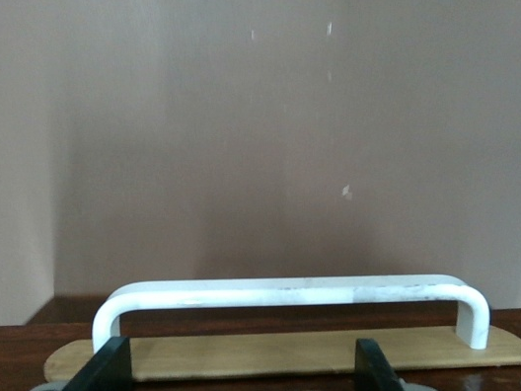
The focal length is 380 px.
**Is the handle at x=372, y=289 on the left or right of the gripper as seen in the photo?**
Right.

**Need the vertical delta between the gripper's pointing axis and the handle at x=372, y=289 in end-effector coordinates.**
Up by 0.032 metres.

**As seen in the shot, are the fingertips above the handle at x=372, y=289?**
No.

